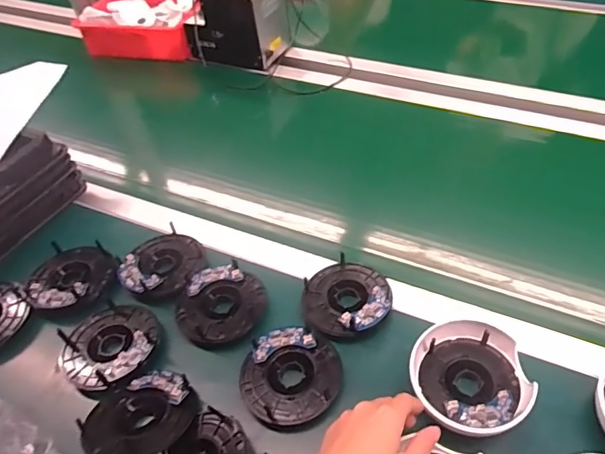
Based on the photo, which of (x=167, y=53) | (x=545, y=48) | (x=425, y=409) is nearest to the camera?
(x=425, y=409)

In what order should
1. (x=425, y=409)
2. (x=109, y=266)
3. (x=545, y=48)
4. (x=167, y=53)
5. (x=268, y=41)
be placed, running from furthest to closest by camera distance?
(x=545, y=48) → (x=167, y=53) → (x=268, y=41) → (x=109, y=266) → (x=425, y=409)

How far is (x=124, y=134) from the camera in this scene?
1359 millimetres

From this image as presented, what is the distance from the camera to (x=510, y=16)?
1.44m

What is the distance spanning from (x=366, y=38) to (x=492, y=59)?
440 millimetres

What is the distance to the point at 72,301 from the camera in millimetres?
568

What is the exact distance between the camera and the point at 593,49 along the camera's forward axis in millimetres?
1477

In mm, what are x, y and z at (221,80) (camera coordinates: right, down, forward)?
(-165, -303, 1010)

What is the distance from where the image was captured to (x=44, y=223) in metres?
0.70

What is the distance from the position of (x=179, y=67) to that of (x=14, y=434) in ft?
2.84

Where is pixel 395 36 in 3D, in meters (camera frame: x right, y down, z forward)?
(0.339, -0.682, 1.685)

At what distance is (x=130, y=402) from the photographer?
1.555 feet

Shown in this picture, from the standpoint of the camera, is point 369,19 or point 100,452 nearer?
point 100,452

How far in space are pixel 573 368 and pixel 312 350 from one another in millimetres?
261

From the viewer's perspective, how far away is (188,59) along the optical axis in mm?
1073

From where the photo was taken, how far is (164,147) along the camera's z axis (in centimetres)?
134.5

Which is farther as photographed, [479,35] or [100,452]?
[479,35]

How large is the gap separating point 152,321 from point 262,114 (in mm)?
634

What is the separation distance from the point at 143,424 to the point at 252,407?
0.350 ft

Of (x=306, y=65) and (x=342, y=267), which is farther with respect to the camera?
(x=306, y=65)

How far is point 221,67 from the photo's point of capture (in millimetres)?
978

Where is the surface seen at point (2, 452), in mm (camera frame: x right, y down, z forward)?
(-261, 198, 425)

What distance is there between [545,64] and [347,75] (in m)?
0.98
